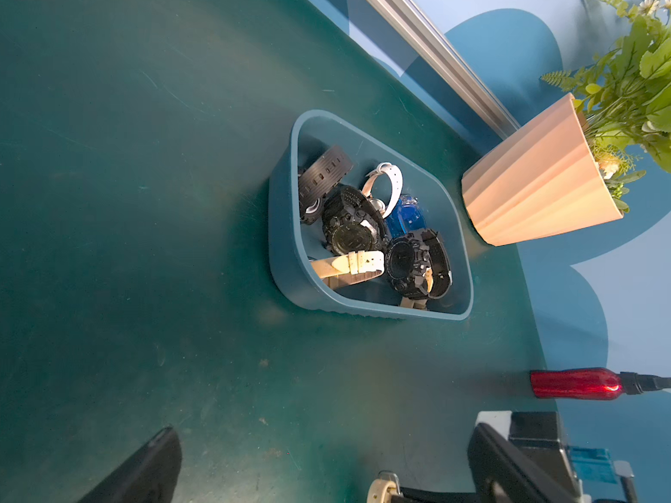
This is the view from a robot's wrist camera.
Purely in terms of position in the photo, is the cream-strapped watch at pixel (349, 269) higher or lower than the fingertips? Higher.
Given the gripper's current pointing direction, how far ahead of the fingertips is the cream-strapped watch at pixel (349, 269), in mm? About 139 millimetres.
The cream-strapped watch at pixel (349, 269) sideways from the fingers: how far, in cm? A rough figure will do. Right: 2 centimetres.
